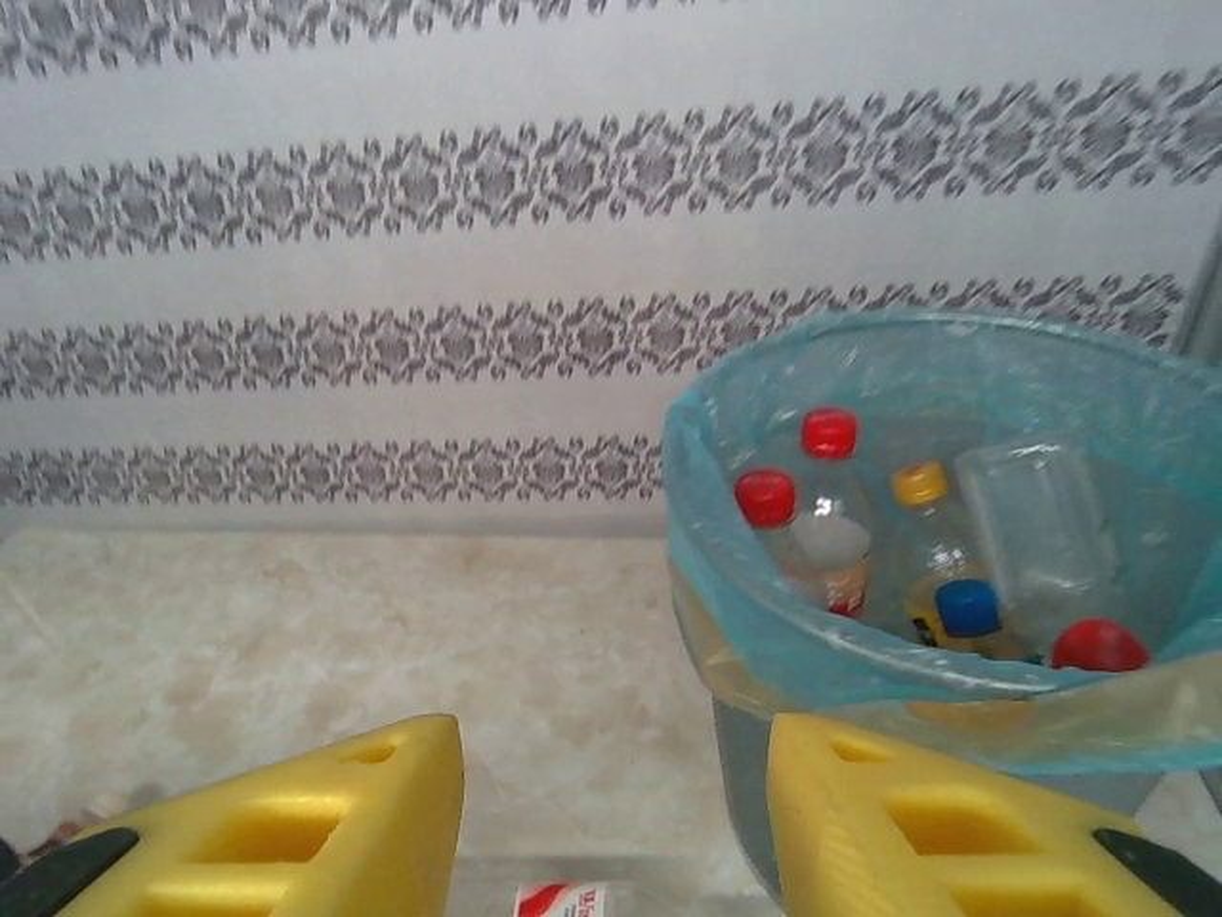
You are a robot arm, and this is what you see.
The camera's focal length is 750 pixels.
Query: For my lab report, what is the width of the blue cap seen at (969, 610)?
Result: approx. 3 centimeters
Query: How far does the camera sit from the orange cap seen at (919, 486)?
Result: approx. 45 centimeters
Query: How far into the scene is the blue cap seen at (969, 610), counting from the camera?
Result: approx. 40 centimeters
